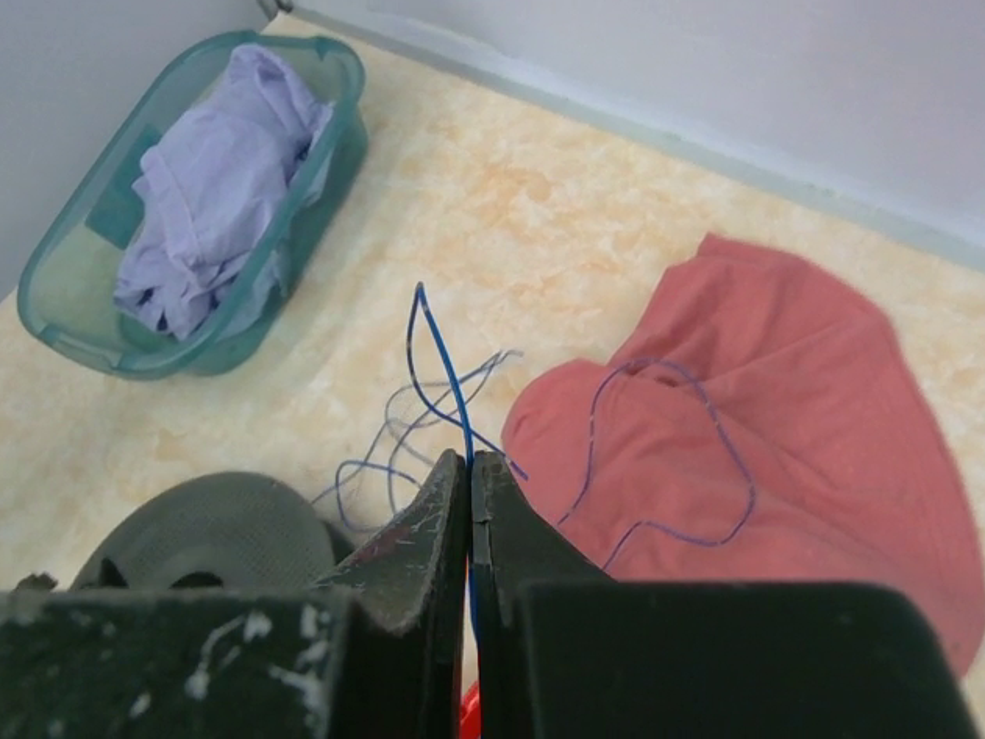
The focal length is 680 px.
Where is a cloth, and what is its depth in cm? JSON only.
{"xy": [781, 339], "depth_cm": 48.4}
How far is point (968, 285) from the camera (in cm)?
47.4
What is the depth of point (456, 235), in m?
0.611
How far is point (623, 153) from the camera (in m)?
0.601
